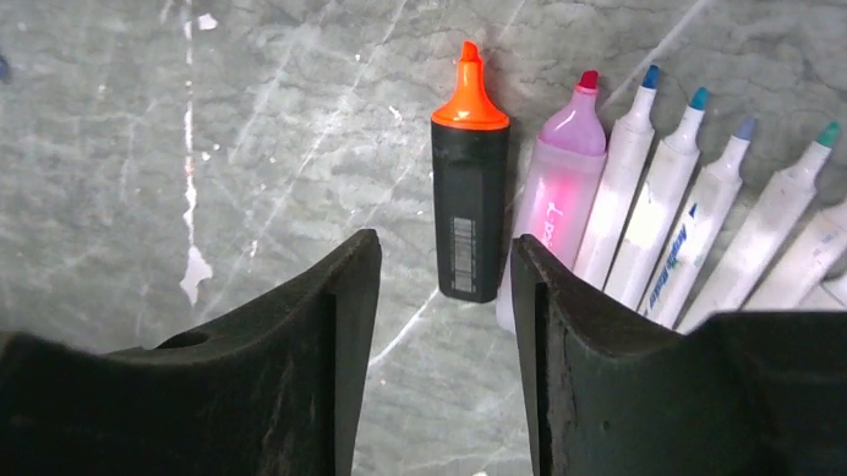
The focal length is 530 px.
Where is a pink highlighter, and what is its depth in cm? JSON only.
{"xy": [566, 164], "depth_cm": 17.3}
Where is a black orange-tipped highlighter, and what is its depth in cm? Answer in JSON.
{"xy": [469, 121], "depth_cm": 17.5}
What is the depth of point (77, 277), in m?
0.302
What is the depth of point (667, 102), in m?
0.169
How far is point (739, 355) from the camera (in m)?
0.033
